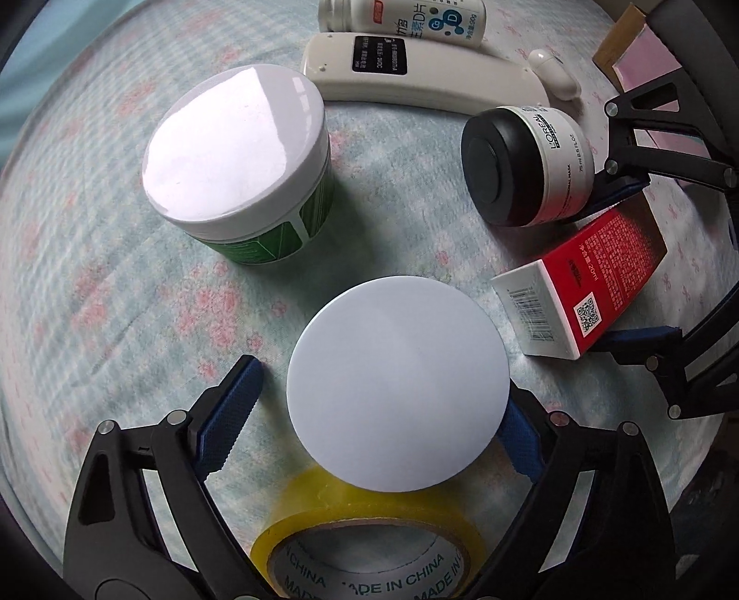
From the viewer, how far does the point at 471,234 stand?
0.125 metres

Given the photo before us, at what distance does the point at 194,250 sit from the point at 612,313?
18.8 cm

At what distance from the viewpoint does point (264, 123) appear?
0.244 ft

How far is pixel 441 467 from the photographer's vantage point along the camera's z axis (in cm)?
7.1

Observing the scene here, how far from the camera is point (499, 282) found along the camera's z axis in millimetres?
117

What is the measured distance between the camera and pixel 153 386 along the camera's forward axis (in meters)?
0.107

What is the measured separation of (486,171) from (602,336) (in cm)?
10.2

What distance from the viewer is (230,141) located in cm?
7.3

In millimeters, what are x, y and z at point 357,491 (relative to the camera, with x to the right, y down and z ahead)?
(-4, 71, 78)

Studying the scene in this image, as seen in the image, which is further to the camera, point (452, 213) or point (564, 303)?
point (452, 213)

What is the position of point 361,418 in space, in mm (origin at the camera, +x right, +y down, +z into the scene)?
(-2, 38, 73)

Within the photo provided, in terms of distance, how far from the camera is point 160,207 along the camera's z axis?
0.227 feet

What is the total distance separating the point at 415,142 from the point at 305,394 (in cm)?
12.4

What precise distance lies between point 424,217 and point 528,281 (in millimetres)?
54

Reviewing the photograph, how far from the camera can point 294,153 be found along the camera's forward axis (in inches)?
2.89

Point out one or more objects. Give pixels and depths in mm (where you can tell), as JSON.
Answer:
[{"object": "floral cloth", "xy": [115, 276]}, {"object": "white remote", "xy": [415, 69], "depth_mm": 122}, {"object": "small white capsule case", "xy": [554, 74], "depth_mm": 120}, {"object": "pale-lidded round jar", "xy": [396, 383], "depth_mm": 75}, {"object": "white lid", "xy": [240, 161], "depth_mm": 72}, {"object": "white vitamin bottle", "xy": [407, 18]}]

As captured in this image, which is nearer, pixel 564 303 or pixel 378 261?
pixel 564 303

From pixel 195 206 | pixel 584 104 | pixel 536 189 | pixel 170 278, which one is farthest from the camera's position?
pixel 584 104
